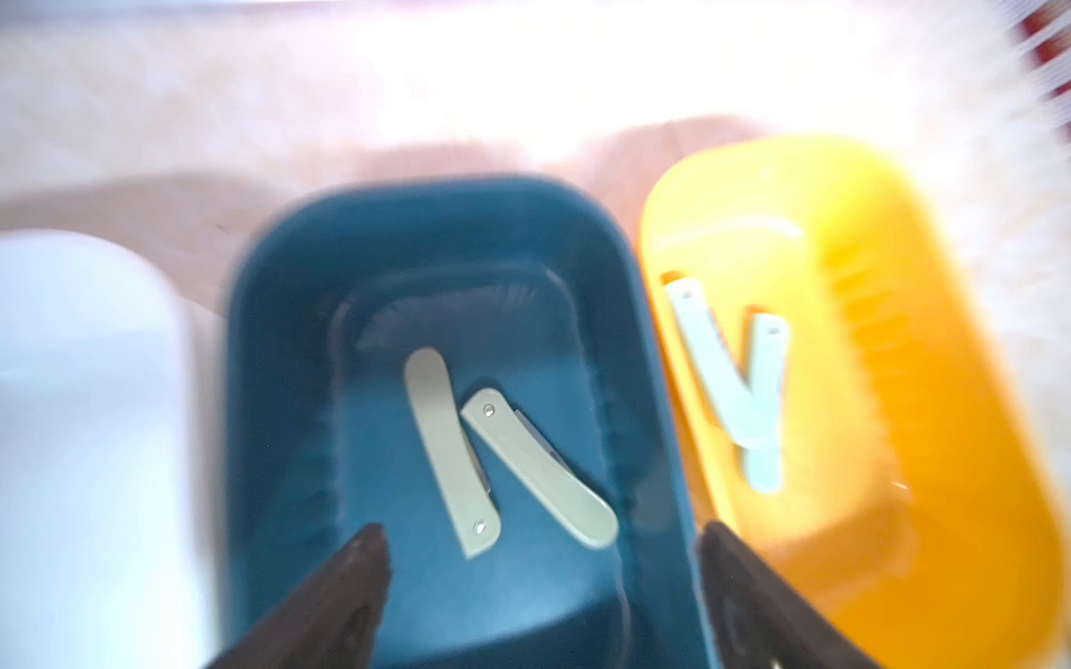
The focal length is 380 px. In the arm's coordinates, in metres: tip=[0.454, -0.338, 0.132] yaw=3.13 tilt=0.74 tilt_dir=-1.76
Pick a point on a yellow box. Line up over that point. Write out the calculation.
Yellow box: pixel (868, 348)
Where the gripper would land: (507, 486)
Offset right in the image ≈ 0.224 m
Offset up in the image ≈ 0.074 m
Image right, in the arm's axes = (cos(yaw), sin(yaw)) = (cos(3.13), sin(3.13)) = (-1.000, 0.012)
Image up, in the arm's axes = (-sin(yaw), cos(yaw)) = (-0.012, -1.000)
Move = offset right · image right + offset up · image up = 0.224 · (-1.000, 0.012) + 0.074 · (-0.012, -1.000) = (-0.225, -0.071) m
Goal = tip + move = (0.454, -0.338) + (-0.225, -0.071) = (0.229, -0.409) m
Length of the move = √((-0.225)² + (-0.071)²) = 0.236 m
Already lined up (within 0.02 m)? 0.236 ≥ 0.02, so no
